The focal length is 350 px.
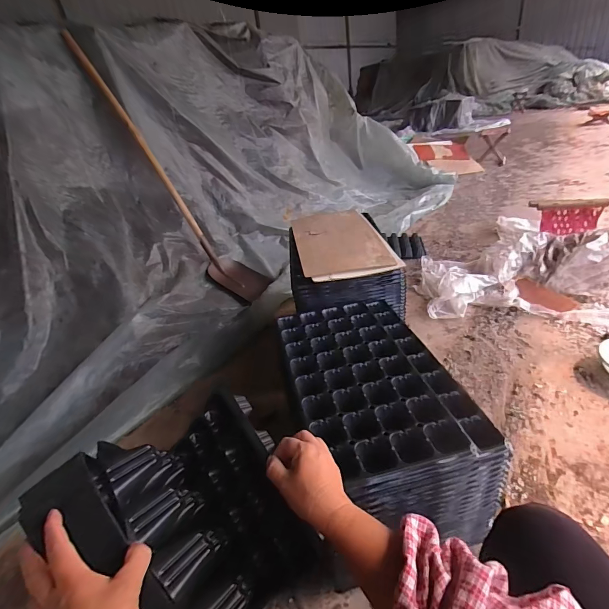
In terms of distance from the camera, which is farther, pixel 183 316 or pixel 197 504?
pixel 183 316

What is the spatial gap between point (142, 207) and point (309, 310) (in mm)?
1289

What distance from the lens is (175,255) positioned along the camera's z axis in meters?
1.698

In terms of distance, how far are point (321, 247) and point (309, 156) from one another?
1653mm

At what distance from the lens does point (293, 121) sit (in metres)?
2.400

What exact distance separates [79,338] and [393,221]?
175.7cm

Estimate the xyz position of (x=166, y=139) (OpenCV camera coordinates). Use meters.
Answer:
(-0.753, -0.900, 1.904)

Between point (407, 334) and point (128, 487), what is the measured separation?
24.53 inches

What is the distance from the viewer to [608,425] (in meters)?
0.932

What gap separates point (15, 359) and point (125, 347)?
39.0 centimetres

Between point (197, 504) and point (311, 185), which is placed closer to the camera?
point (197, 504)

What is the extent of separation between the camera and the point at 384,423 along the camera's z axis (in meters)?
0.593

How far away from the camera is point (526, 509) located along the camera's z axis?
1.302 ft

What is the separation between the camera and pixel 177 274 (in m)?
1.671

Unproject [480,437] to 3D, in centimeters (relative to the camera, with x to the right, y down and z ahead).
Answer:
(28.7, 21.7, 56.8)

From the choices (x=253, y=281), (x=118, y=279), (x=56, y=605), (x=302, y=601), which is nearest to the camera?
(x=56, y=605)

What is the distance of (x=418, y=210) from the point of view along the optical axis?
8.201ft

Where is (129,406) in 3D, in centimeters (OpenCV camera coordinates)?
(-55.1, 31.9, 109.7)

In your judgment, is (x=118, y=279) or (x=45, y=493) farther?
(x=118, y=279)

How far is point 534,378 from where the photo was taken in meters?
1.096

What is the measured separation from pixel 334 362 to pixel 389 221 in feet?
5.324

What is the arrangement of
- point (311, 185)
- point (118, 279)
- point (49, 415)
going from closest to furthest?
point (49, 415), point (118, 279), point (311, 185)

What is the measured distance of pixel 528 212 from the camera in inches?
92.32
